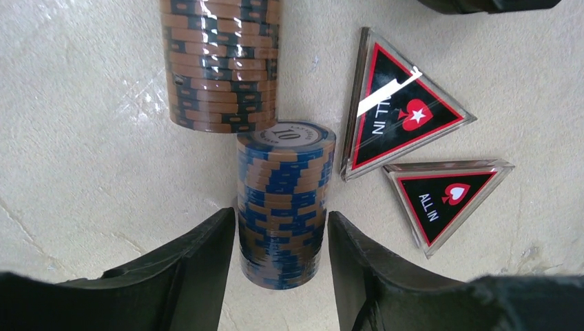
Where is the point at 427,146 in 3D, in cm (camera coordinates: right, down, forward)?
(6.8, -1.1, 15.4)

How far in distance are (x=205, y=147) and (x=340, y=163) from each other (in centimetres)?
6.7

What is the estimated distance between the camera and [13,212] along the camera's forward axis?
0.142 meters

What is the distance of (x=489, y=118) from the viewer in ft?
0.496

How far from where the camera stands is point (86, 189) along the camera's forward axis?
0.463ft

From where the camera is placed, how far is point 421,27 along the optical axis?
0.416 ft

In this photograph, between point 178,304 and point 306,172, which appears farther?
point 306,172

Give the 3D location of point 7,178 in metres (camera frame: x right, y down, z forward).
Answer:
(-0.131, 0.005, 0.134)

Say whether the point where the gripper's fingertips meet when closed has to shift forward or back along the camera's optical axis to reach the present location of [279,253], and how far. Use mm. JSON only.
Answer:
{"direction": "back", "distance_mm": 26}

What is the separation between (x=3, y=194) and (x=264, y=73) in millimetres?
140

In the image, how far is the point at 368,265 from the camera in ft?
0.263

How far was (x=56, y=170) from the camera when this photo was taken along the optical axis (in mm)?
135

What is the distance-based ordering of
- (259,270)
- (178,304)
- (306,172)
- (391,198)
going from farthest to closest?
1. (391,198)
2. (259,270)
3. (306,172)
4. (178,304)

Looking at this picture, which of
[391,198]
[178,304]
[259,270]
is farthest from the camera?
[391,198]

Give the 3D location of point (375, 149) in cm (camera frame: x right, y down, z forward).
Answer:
(3.9, -0.8, 14.4)

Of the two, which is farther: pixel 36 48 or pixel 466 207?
pixel 466 207

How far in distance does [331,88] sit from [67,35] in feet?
0.350

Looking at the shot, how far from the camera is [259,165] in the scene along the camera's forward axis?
0.107 metres

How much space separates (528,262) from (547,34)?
154 millimetres

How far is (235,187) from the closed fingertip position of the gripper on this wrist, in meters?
0.027

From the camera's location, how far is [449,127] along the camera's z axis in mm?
143

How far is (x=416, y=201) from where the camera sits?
16.1cm

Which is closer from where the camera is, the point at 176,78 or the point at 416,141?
the point at 176,78

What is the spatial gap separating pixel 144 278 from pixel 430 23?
5.51 inches

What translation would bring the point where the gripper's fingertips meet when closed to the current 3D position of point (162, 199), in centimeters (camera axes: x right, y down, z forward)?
(-5.9, -0.8, 0.0)

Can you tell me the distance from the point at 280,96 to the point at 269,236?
0.061 metres

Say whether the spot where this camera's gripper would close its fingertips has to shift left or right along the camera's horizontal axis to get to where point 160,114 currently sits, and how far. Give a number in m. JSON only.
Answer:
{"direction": "left", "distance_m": 0.052}
